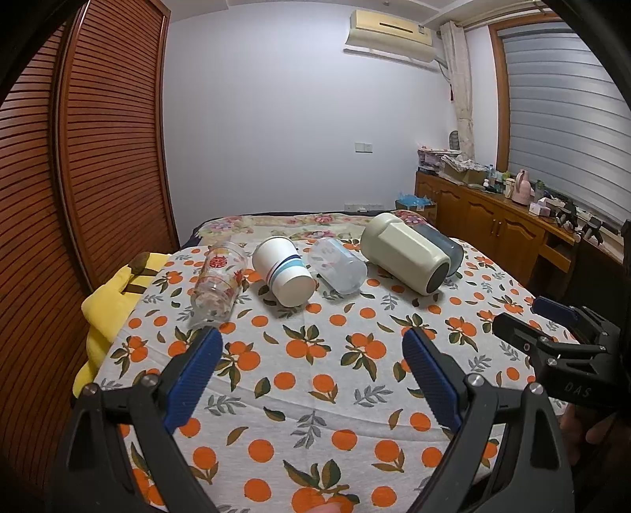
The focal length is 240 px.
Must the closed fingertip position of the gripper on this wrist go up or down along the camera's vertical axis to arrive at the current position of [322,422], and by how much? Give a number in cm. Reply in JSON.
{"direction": "down", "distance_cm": 10.2}

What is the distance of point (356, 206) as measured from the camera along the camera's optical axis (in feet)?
7.79

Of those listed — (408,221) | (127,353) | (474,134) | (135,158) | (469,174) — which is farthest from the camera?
(474,134)

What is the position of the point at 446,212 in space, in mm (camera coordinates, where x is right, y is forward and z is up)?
(1152, 1837, 431)

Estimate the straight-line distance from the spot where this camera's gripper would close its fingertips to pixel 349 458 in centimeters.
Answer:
12.4

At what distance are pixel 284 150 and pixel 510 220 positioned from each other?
6.215 feet

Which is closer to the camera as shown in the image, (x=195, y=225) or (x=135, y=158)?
(x=135, y=158)

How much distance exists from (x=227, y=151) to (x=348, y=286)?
2.06 meters

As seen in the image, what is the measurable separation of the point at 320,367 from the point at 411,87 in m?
2.60

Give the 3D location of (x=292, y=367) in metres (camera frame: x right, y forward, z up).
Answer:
(-0.021, 0.229, -0.106)

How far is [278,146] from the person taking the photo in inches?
77.74

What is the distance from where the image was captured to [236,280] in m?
0.30

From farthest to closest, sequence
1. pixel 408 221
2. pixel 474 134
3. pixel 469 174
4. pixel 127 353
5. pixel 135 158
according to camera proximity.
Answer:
pixel 474 134, pixel 469 174, pixel 408 221, pixel 135 158, pixel 127 353

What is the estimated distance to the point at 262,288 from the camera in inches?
13.83

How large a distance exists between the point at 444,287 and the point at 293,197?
6.641ft

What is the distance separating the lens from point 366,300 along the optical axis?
332 millimetres

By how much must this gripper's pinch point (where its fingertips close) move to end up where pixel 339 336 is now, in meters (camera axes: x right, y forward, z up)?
(0.031, 0.140, -0.051)

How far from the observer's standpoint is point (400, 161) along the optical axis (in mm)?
2185

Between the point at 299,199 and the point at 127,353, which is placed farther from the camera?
the point at 299,199

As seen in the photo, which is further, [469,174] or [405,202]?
[405,202]

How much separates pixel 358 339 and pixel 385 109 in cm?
233.7

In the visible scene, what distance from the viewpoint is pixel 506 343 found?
234 mm

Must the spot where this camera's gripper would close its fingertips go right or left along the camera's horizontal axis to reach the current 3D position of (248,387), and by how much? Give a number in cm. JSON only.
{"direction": "left", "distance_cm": 6.2}

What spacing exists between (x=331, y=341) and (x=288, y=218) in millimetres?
1282

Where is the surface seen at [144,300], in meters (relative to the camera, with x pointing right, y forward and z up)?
(-0.257, 0.301, -0.059)

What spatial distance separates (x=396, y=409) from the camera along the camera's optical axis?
0.596ft

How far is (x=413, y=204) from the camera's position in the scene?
1.95m
